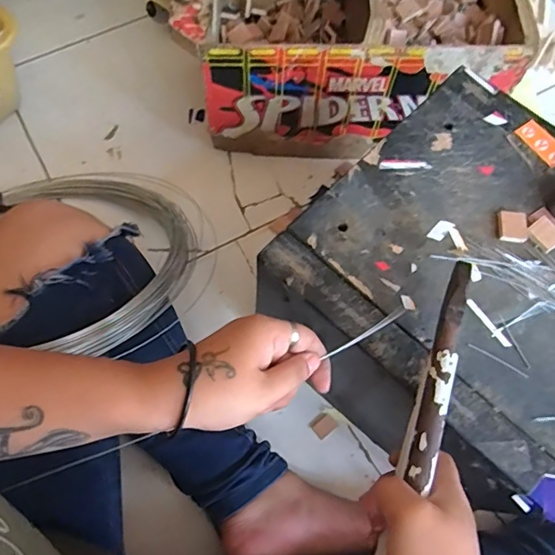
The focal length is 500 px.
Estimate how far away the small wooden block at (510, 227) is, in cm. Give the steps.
Edges: (512, 211), (512, 243)
Real size ~ 2.5 cm
Size in pixels = 243 - 211 = 32 px
Distance from the camera = focal length * real size / size in pixels = 500 * 2.5 / 32 = 39.1 cm
